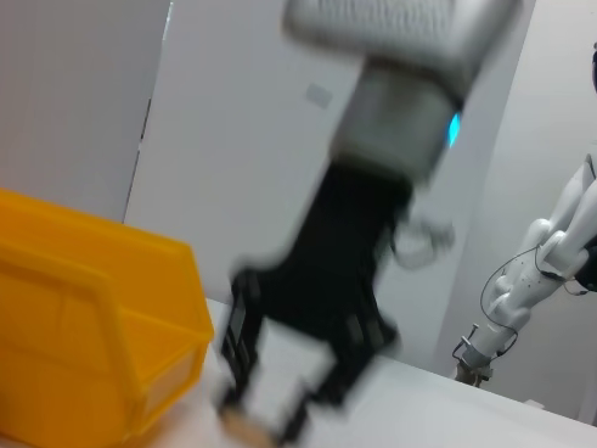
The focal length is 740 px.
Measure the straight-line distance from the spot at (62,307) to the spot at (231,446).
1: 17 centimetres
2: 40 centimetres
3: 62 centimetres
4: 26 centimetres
1
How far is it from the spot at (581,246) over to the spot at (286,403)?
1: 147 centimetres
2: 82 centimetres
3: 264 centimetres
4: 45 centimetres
1
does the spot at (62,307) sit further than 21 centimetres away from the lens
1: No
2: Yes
2
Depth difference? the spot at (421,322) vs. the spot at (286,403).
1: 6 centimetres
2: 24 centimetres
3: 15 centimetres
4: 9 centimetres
2
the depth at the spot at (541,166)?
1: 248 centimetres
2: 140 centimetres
1
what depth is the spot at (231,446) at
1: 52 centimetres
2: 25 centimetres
1
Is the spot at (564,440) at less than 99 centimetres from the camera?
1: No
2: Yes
2
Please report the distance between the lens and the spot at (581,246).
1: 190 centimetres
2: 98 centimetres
1
